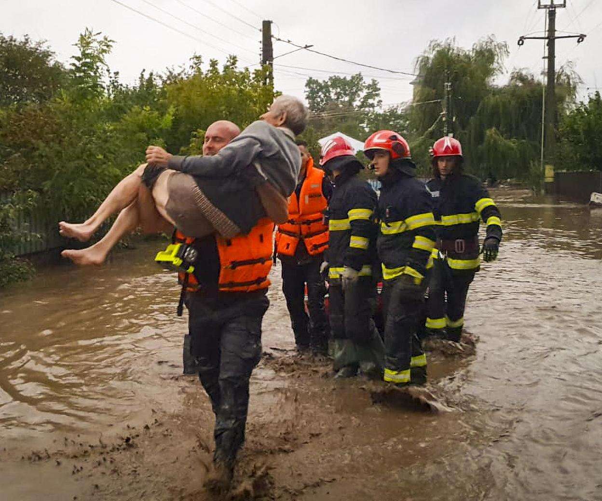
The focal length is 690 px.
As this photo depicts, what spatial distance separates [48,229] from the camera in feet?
41.0

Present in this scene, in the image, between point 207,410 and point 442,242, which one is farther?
point 442,242

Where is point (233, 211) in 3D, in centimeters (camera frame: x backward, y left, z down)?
(-356, 35, -20)

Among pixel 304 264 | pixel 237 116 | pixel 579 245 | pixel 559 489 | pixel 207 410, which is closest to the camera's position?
pixel 559 489

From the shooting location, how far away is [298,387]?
5648 mm

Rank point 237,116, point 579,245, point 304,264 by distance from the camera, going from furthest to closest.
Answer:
point 237,116
point 579,245
point 304,264

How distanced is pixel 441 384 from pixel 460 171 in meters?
2.18

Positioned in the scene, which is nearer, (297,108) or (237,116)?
(297,108)

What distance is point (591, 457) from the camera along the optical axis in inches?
161

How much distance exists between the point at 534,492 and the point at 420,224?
2.15m

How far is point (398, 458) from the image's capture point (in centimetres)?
415

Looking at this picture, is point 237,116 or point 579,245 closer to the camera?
point 579,245

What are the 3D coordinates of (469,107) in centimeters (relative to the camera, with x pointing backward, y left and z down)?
(-3956, -961, -818)

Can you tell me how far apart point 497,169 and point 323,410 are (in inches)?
1374

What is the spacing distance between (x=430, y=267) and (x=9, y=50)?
27412 millimetres

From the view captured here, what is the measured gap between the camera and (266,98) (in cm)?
2003

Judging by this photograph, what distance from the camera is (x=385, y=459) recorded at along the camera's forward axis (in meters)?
4.14

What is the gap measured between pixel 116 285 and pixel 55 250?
3.00 metres

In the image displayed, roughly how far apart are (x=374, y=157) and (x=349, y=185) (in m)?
0.48

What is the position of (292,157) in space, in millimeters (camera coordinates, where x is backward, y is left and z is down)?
(-3803, 46, -511)

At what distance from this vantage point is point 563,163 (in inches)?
1384

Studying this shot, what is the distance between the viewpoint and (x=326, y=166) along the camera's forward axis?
5.93 metres

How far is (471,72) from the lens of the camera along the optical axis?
129 ft
